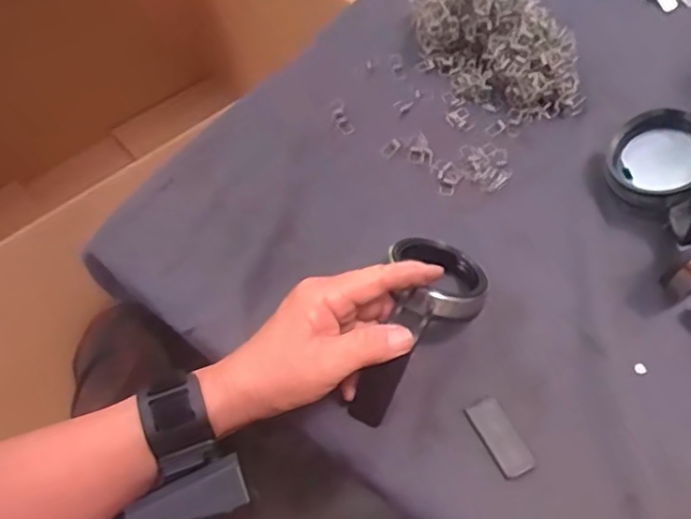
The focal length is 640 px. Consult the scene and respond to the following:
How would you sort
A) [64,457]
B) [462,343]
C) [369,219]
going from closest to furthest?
[64,457] < [462,343] < [369,219]

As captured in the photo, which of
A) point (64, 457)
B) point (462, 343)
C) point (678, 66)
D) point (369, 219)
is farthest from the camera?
point (678, 66)

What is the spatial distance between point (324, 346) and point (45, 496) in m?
0.170

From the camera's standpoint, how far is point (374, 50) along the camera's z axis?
56.8 centimetres

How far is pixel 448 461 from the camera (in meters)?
0.394

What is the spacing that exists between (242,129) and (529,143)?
0.235 meters

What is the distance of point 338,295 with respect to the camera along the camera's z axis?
14.79 inches

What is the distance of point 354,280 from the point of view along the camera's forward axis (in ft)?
1.253

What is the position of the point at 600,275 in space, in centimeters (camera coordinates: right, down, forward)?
(18.2, 1.2, 45.6)

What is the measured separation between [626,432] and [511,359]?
81mm

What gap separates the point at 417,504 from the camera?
38.5 centimetres

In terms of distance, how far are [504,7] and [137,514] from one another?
46.0 cm

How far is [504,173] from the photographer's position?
1.652 ft

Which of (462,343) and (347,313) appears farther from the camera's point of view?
(462,343)

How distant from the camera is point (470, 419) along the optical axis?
0.404 meters

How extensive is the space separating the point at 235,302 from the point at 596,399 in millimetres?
251

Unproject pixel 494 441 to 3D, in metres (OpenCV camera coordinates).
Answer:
(0.093, 0.113, 0.396)

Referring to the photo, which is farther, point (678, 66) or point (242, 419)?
point (678, 66)

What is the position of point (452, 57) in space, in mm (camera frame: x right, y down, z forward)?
(93, -175, 555)

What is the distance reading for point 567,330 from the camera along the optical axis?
0.434 meters

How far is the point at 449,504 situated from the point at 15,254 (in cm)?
45.1

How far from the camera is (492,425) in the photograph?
15.81 inches
